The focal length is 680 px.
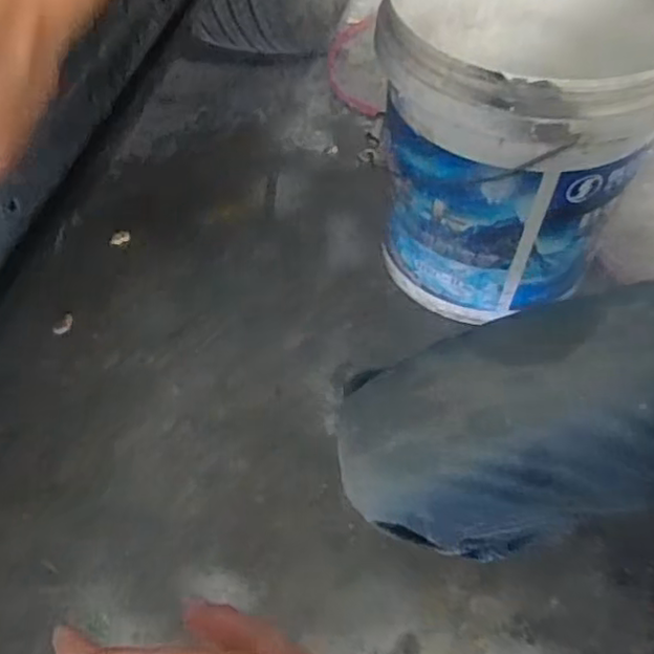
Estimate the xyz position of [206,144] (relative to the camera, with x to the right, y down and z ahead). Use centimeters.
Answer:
(-19.4, -29.6, 107.2)

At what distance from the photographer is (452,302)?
0.843m

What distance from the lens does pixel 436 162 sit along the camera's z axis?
2.269 feet

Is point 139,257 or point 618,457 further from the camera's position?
point 139,257

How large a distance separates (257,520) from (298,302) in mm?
292

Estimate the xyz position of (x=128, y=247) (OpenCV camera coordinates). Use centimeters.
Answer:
(-28.1, -11.2, 93.9)

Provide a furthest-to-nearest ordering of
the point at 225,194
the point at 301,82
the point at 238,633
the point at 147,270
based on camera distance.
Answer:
the point at 301,82, the point at 225,194, the point at 147,270, the point at 238,633

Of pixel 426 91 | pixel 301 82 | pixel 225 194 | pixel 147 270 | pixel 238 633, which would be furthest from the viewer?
pixel 301 82

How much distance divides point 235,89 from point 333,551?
0.782 meters

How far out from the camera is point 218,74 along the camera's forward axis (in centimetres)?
116.0

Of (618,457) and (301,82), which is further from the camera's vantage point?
(301,82)

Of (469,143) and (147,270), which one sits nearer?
(469,143)

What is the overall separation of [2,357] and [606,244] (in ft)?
2.584

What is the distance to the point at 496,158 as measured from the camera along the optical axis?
637 millimetres

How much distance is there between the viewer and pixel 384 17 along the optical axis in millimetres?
669

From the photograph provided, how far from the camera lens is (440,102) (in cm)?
61.6

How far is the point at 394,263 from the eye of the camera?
87.3cm

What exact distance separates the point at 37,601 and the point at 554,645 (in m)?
0.492

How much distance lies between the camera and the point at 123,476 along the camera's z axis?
2.438 feet

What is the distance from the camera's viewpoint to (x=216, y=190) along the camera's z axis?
103.3 centimetres

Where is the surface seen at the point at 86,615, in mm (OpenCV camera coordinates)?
(-230, 274, 648)

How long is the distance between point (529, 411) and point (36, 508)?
53.1 centimetres

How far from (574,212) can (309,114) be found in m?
0.540
